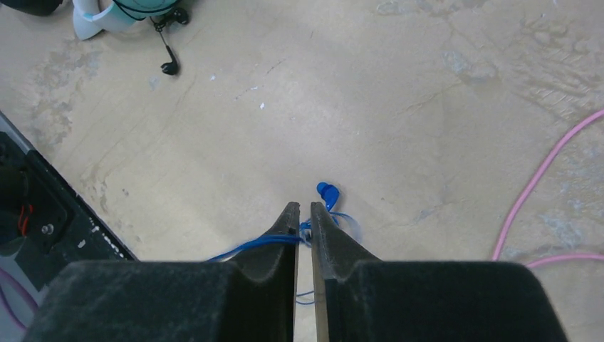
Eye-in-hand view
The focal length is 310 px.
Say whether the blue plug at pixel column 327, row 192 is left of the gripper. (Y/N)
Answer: N.
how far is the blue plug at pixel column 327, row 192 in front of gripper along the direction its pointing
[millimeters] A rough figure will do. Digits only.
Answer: 81
